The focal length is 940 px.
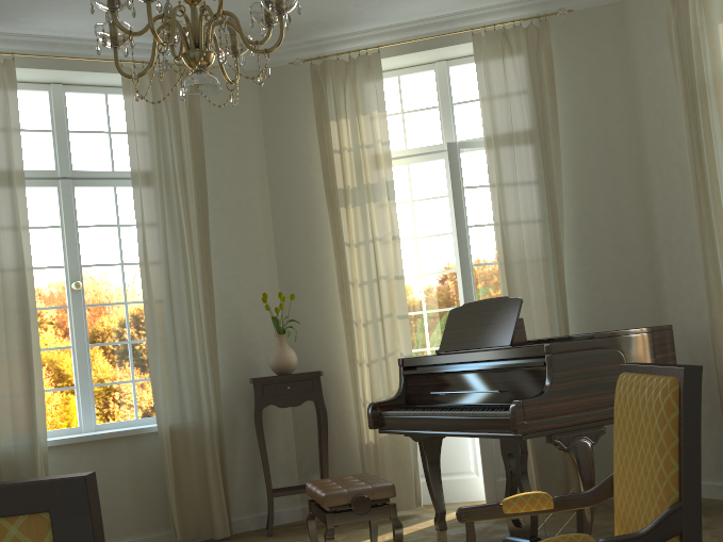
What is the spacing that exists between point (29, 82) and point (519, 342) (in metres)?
4.20

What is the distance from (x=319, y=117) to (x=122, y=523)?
3225 millimetres

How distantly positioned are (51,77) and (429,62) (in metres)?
2.77

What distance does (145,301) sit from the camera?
6.68 meters

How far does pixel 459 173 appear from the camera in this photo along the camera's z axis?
6964 mm

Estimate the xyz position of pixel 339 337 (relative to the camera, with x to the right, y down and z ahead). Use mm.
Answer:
(-167, 501, 7172)

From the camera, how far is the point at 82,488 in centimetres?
122

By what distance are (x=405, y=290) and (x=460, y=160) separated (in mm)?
1053

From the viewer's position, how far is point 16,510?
3.99 ft

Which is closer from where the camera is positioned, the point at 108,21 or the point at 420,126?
the point at 108,21

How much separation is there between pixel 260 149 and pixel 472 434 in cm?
348

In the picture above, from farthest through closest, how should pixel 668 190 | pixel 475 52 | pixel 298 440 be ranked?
pixel 298 440 > pixel 475 52 > pixel 668 190

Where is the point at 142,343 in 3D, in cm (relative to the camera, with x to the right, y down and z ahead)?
(-162, 54, 713)

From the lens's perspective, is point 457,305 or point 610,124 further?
point 457,305

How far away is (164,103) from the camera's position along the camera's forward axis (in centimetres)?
694

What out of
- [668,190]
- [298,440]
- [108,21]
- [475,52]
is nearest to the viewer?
[108,21]

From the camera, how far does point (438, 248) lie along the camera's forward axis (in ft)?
24.0

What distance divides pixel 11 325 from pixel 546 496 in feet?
14.5

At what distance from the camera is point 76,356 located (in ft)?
22.6

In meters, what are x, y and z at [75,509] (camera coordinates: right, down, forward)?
(-0.36, 0.30, 1.22)

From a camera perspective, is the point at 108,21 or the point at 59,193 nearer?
the point at 108,21

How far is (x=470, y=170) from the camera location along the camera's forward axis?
7.01 metres

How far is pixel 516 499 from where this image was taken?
2.85m
